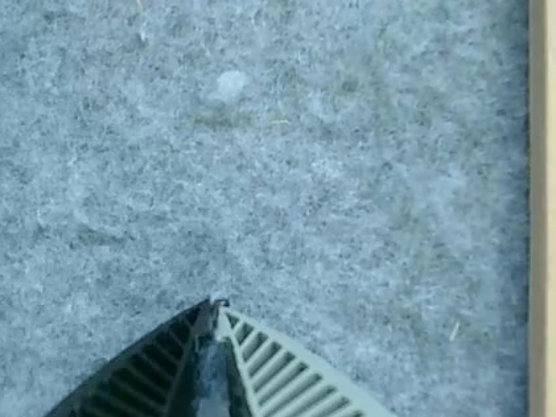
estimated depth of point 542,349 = 122 mm.
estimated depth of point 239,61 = 137 mm.
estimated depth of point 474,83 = 133 mm.
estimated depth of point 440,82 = 133 mm.
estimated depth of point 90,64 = 140 mm.
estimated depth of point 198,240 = 134 mm.
